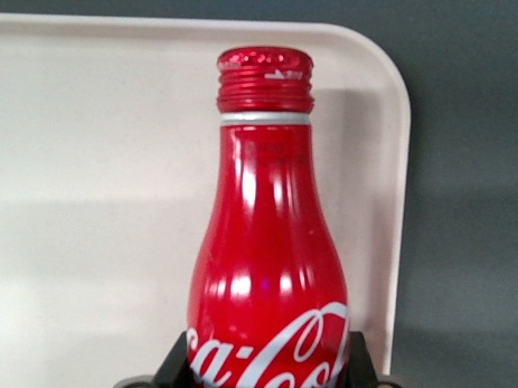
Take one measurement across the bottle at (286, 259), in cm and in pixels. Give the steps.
Physical size ≈ 4.1 cm
Opposite edges: (197, 259), (338, 259)
Size in the image = 338 - 197 = 141 px
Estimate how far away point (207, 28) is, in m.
0.17
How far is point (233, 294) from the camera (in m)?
0.11
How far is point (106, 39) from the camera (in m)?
0.17
